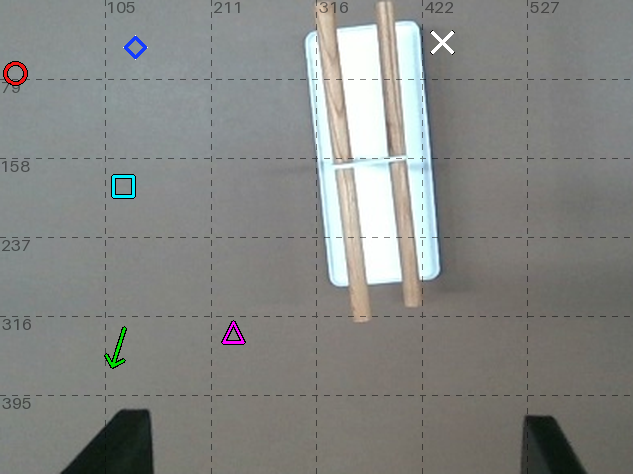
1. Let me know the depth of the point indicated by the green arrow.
Estimated at 66.8 centimetres.
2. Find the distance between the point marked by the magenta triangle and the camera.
That's 64.3 centimetres.
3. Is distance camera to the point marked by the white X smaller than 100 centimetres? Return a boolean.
true
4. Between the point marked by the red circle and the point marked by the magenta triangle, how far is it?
Straight line: 33.1 centimetres.
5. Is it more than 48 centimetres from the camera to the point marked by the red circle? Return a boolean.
true
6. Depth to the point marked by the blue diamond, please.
Approximately 61.2 centimetres.
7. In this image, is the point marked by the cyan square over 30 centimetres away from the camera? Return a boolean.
true
